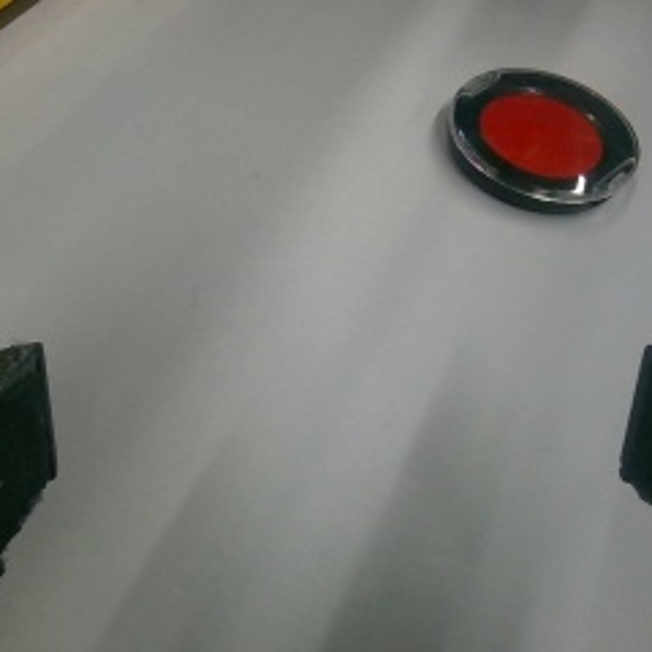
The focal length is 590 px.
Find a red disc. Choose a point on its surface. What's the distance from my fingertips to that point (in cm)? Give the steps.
Where the fingertips would meet: at (338, 360), depth ≈ 11.2 cm
Red disc: at (539, 131), depth ≈ 19.0 cm
Ahead = object depth - fingertip depth = 19.0 - 11.2 = 7.8 cm
Right of the fingertips ≈ 7.3 cm
Down from the fingertips ≈ -6.9 cm
Total distance = √(ahead² + right² + down²) = √(7.8² + 7.3² + (-6.9)²) = 12.7 cm
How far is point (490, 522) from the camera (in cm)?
13.2
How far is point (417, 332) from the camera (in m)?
0.16
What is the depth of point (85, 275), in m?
0.16
